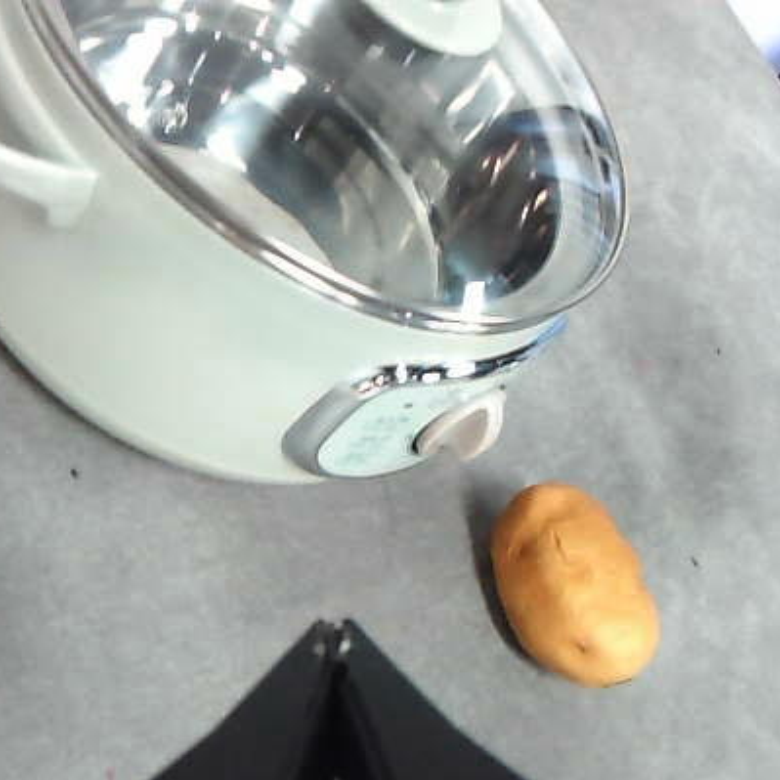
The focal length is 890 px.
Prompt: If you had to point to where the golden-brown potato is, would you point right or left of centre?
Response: right

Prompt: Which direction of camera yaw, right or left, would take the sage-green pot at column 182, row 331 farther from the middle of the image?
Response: right

